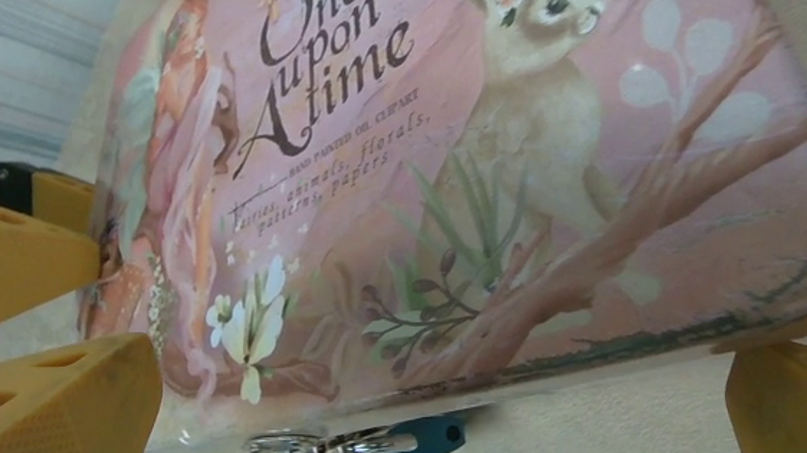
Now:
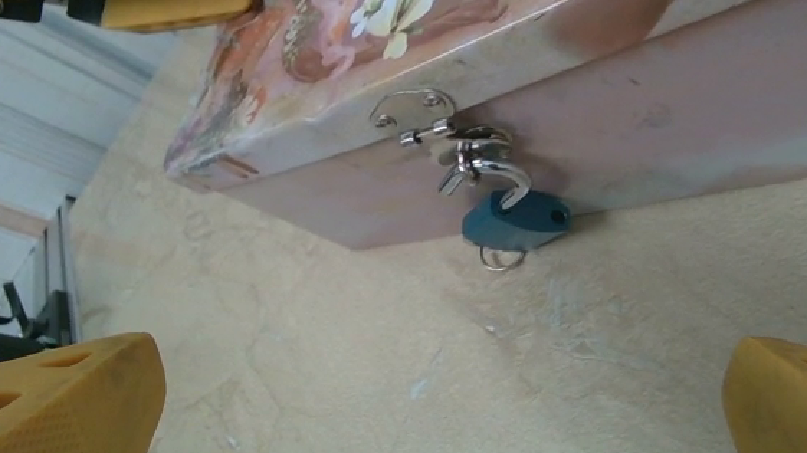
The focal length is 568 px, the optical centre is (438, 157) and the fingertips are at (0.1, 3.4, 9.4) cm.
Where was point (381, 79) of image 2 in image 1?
[243, 428]
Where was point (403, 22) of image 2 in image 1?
[254, 353]
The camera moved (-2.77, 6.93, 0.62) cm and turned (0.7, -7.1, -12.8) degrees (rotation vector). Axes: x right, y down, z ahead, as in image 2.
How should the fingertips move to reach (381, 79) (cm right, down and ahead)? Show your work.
Same point in image 1: (243, 428)
Lens distortion: small
Without the rotation = (243, 428) rotated by (-0.7, 7.1, 12.8) degrees = (264, 385)
Disparity in y = 385 - 79 = 306 px
Pixels from centre = 385 - 157 = 228 px
Depth = (focal length × move down - pixels from centre × move ahead) / disparity = (568 × 6.93 - 228 × 0.62) / 306 = (3936.24 - 141.36) / 306 = 3794.88 / 306 = 12.4 cm
Right of the camera = (x - centre x) × depth / focal length = (381 - 438) × 12.4 / 568 = -1.2 cm
Down from the camera = (y - centre y) × depth / focal length = (79 - 157) × 12.4 / 568 = -1.7 cm
Offset = (right, down, depth) - fingertips = (-1.2, -1.7, 12.4) - (0.1, 3.4, 9.4) = (-1.3, -5.1, 3.0) cm
If I closed now, would that point be between the fingertips? no
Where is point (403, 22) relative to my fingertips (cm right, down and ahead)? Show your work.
Same point in image 1: (254, 353)
Lens distortion: small
Without the rotation = (254, 353) rotated by (-0.7, 7.1, 12.8) degrees = (290, 317)
Disparity in y = 317 - 22 = 295 px
Pixels from centre = 317 - 157 = 160 px
Depth = (focal length × move down - pixels from centre × move ahead) / disparity = (568 × 6.93 - 160 × 0.62) / 295 = (3936.24 - 99.2) / 295 = 3837.04 / 295 = 13.0 cm
Right of the camera = (x - centre x) × depth / focal length = (403 - 438) × 13.0 / 568 = -0.8 cm
Down from the camera = (y - centre y) × depth / focal length = (22 - 157) × 13.0 / 568 = -3.1 cm
Offset = (right, down, depth) - fingertips = (-0.8, -3.1, 13.0) - (0.1, 3.4, 9.4) = (-0.9, -6.5, 3.6) cm
If I closed now, would that point be between the fingertips? no
